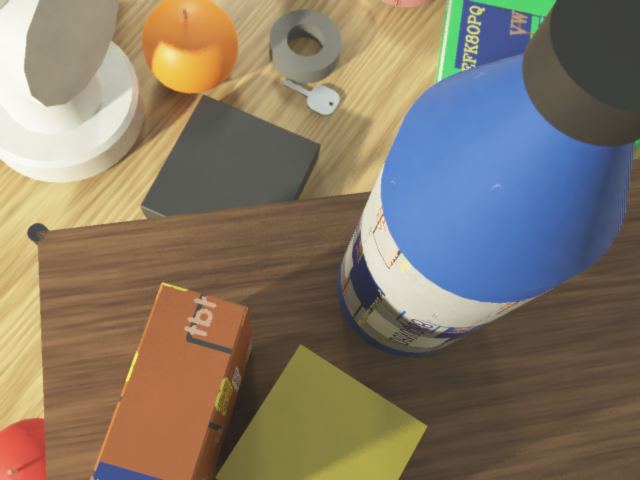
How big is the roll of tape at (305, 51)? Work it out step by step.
Actual size: about 6.5 cm
Endpoints: (305, 9), (305, 83)
Apparent size = 83 - 9 = 74 px
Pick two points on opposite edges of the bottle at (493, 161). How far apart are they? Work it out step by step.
Actual size: about 6.0 cm
Endpoints: (439, 81), (572, 276)
Apparent size = sqrt((572 - 439)^2 + (276 - 81)^2) = 236 px
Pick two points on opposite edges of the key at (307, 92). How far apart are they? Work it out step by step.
Actual size: about 5.2 cm
Endpoints: (282, 80), (336, 107)
Apparent size = sqrt((336 - 282)^2 + (107 - 80)^2) = 60 px
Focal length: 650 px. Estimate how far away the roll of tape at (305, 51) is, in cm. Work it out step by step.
Distance = focal length * actual size / apparent size = 650 * 6.5 / 74 = 57.1 cm
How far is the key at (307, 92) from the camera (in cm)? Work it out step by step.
Distance = focal length * actual size / apparent size = 650 * 5.2 / 60 = 56.3 cm
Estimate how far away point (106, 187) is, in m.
0.513
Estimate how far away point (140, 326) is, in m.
0.283
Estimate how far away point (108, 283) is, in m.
0.288
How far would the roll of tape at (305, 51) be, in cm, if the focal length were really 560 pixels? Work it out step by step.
Distance = focal length * actual size / apparent size = 560 * 6.5 / 74 = 49.2 cm
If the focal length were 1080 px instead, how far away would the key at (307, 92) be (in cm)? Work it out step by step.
Distance = focal length * actual size / apparent size = 1080 * 5.2 / 60 = 93.6 cm
